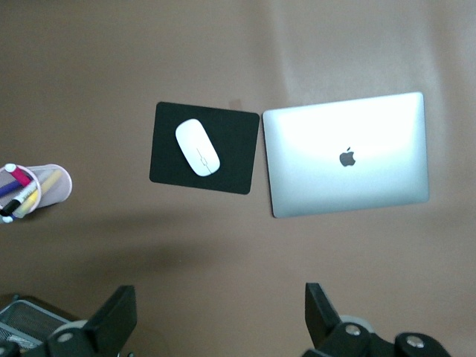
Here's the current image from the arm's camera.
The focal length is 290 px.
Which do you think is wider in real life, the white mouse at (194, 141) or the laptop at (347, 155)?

The laptop

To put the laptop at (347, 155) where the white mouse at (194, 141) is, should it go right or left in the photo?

Left

